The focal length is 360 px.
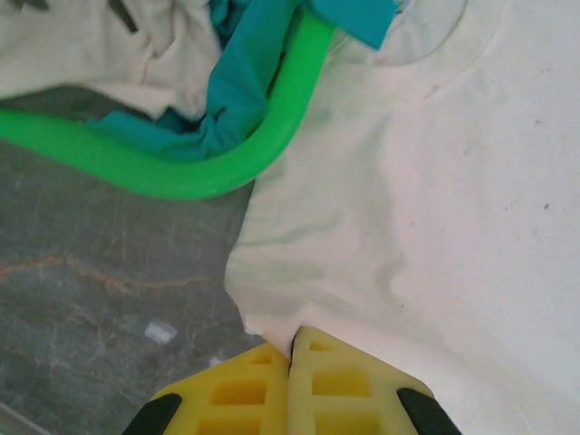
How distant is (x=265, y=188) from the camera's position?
0.266 meters

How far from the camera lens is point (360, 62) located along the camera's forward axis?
26.7 cm

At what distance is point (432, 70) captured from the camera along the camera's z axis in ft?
0.873

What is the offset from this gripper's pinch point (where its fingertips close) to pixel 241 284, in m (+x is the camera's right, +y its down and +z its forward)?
(-0.034, 0.014, 0.172)

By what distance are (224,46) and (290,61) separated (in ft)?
0.169

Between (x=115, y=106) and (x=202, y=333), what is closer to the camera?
(x=115, y=106)

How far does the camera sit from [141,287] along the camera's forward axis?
26.8 centimetres

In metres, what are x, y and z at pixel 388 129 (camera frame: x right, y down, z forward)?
(0.077, -0.067, 0.266)

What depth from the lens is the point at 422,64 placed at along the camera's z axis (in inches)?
10.48

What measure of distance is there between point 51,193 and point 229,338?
0.175 metres

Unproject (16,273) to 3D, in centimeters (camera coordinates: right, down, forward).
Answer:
(-20.5, 4.2, 26.9)

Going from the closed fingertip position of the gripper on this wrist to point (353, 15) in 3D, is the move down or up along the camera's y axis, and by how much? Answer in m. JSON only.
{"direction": "up", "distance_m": 0.128}

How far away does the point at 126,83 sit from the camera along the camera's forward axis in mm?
196

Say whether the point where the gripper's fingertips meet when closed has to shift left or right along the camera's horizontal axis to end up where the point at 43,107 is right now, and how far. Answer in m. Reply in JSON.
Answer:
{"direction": "left", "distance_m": 0.123}

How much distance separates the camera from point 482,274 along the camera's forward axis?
0.865 feet

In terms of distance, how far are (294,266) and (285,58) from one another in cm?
14.3

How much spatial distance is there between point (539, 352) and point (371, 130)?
20.7cm

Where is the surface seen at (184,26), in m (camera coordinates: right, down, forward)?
(-0.058, -0.110, 0.203)

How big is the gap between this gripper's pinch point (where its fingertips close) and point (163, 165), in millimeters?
122

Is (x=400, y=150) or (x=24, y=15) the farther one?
(x=400, y=150)

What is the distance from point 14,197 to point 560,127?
1.368 feet

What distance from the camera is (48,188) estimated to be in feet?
0.884

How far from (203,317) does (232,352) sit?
3.4 cm

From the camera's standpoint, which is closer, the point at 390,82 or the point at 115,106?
the point at 115,106

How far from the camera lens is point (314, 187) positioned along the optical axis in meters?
0.266
